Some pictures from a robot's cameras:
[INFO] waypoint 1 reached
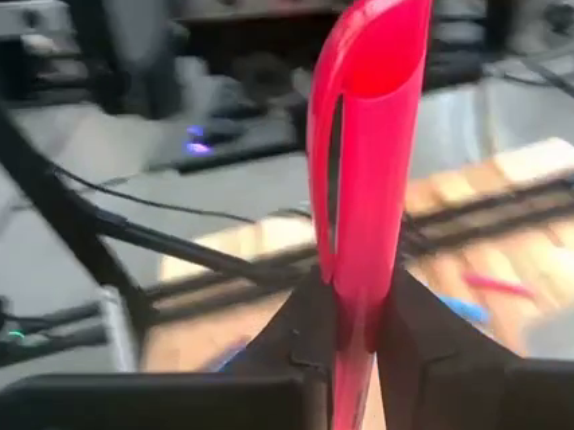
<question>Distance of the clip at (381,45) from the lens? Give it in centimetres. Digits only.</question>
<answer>6.3</answer>
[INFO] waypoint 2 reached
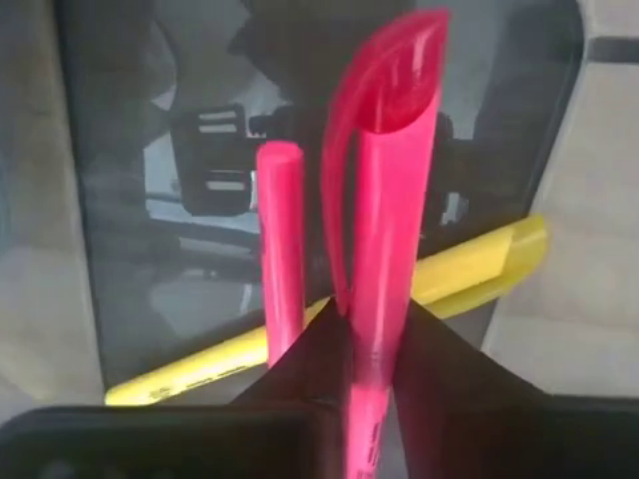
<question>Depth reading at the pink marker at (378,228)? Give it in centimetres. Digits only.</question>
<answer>7.6</answer>
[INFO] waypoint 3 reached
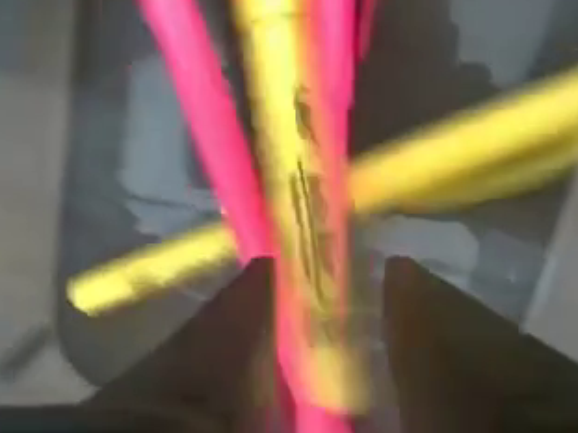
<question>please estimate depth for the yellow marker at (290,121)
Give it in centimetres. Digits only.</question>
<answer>12.2</answer>
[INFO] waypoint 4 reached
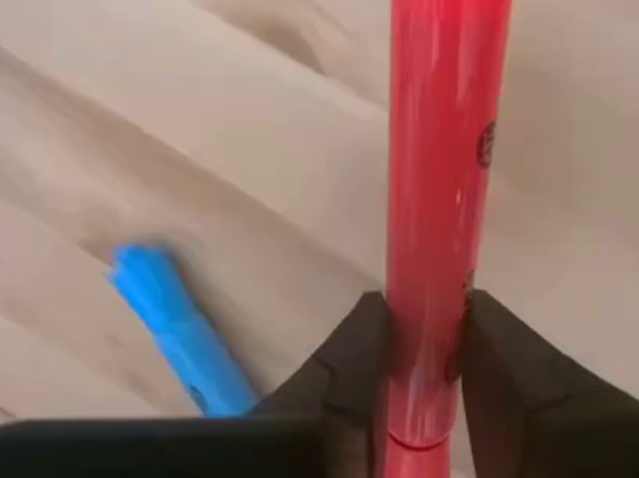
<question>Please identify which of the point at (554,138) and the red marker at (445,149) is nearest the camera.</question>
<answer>red marker at (445,149)</answer>
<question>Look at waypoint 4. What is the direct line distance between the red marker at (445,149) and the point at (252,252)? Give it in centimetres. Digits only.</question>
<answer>9.6</answer>
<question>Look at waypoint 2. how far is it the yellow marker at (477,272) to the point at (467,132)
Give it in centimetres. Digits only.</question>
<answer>3.6</answer>
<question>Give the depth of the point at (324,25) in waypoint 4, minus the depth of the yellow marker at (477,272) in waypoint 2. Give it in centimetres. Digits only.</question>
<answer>2.2</answer>
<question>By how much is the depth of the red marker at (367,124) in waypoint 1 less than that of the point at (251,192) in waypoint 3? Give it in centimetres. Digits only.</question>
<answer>6.1</answer>
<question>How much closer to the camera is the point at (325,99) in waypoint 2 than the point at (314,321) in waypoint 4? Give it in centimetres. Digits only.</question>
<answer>5.8</answer>
